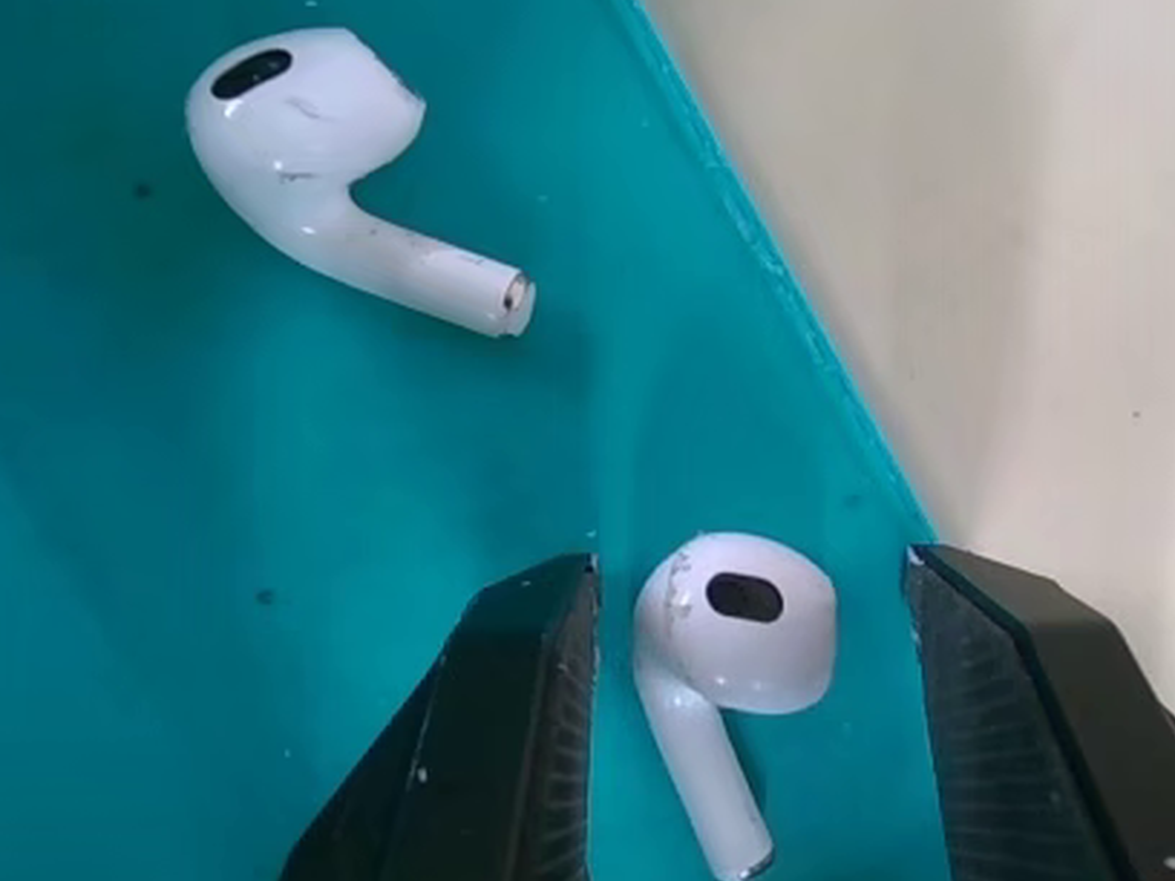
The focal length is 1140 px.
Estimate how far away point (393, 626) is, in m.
0.11
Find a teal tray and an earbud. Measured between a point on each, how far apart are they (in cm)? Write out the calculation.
Teal tray: pixel (154, 502), depth ≈ 10.4 cm
Earbud: pixel (300, 113), depth ≈ 9.2 cm
Offset across the image ≈ 3.6 cm
Depth offset = 10.4 - 9.2 = 1.2 cm
Distance = √(offset across the image² + depth offset²) = √(3.6² + 1.2²) = 3.8 cm
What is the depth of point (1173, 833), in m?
0.06
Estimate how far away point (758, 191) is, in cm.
11.2
